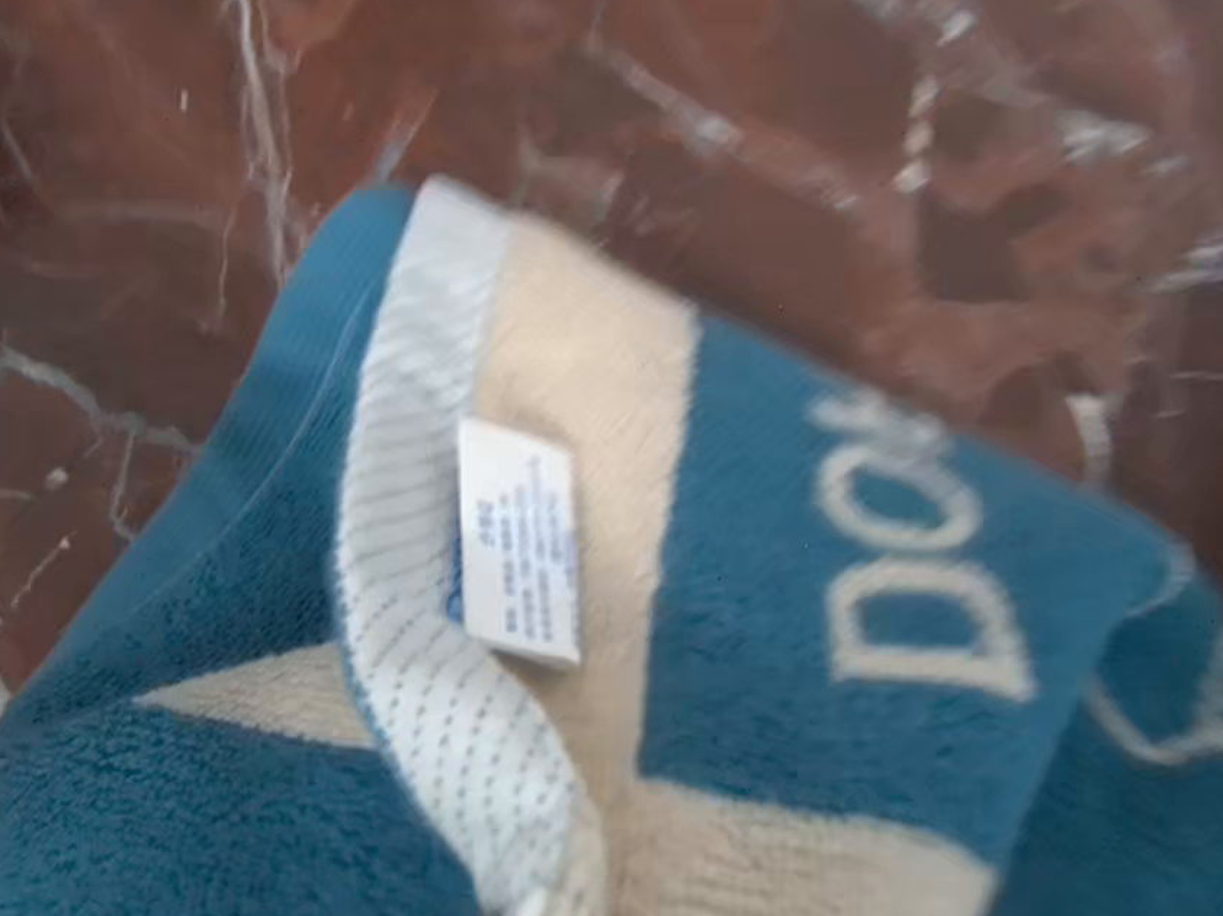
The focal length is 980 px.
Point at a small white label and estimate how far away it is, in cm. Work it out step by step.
Position in the image: (516, 539)
Opposite edges: (459, 545), (577, 542)
Span in pixels = √((577 - 459)² + (545 - 542)²) = 118 px
Actual span ≈ 1.8 cm
Distance = focal length · actual span / span in pixels = 980 · 1.8 / 118 = 14.9 cm
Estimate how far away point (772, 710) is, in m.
0.139
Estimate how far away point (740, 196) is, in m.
0.224
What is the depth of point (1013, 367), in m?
0.217
